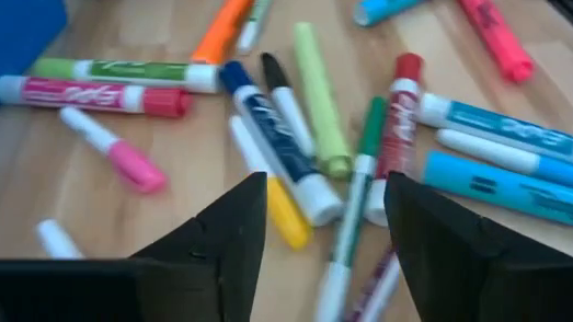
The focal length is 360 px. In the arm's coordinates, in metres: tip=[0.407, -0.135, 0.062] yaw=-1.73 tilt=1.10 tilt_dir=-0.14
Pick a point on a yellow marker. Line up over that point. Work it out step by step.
Yellow marker: pixel (285, 215)
Where the gripper would land: (325, 268)
Gap right in the image ≈ -0.017 m
Gap up in the image ≈ 0.024 m
Image right, in the arm's axes = (cos(yaw), sin(yaw)) = (cos(-1.73), sin(-1.73)) = (-0.159, -0.987)
Image up, in the arm's axes = (-sin(yaw), cos(yaw)) = (0.987, -0.159)
Move = gap right × image right + gap up × image up = -0.017 × (-0.159, -0.987) + 0.024 × (0.987, -0.159) = (0.026, 0.013) m
Target = tip + move = (0.407, -0.135) + (0.026, 0.013) = (0.433, -0.122) m
Length of the move = √(0.026² + 0.013²) = 0.029 m
Lined up before the move (within 0.02 m)? 0.029 ≥ 0.02, so no
